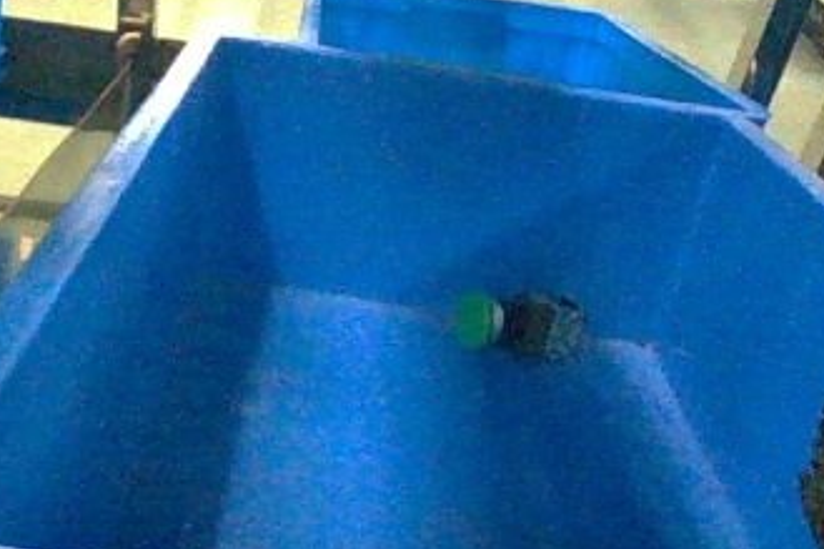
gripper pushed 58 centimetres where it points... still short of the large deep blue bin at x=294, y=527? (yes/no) no
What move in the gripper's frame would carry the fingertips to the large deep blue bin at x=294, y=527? left 1.5 centimetres / down 31.8 centimetres / forward 26.6 centimetres
